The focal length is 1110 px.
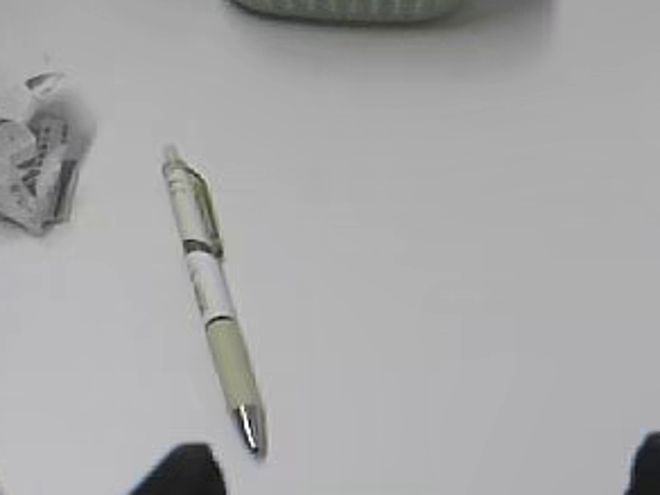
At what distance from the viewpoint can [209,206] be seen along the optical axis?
0.447m

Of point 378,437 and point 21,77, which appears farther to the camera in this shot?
point 21,77

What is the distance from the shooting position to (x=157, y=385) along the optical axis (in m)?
0.400

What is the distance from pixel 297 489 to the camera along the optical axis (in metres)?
0.372

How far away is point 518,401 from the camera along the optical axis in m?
0.391

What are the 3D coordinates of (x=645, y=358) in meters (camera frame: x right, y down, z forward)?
(0.117, 0.041, 0.402)

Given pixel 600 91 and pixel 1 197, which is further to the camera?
pixel 600 91

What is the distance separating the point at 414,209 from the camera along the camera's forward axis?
1.476 ft

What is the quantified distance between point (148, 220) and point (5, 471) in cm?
11.5

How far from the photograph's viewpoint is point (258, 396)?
39.0cm

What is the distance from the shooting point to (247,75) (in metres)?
0.501

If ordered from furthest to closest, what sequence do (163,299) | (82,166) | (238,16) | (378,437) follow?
(238,16) → (82,166) → (163,299) → (378,437)

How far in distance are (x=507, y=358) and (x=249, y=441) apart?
0.099 meters

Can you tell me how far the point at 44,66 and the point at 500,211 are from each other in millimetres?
212

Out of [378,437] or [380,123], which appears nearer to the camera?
[378,437]

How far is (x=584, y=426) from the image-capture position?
0.385m

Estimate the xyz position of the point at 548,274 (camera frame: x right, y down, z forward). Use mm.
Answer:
(85, 10, 428)

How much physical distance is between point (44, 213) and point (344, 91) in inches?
5.41

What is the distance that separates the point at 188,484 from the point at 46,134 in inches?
15.01

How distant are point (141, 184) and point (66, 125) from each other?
0.040m

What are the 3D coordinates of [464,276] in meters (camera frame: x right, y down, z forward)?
(0.052, 0.011, 0.428)

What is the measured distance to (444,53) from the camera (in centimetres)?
50.9

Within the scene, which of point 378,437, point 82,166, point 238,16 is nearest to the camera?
point 378,437
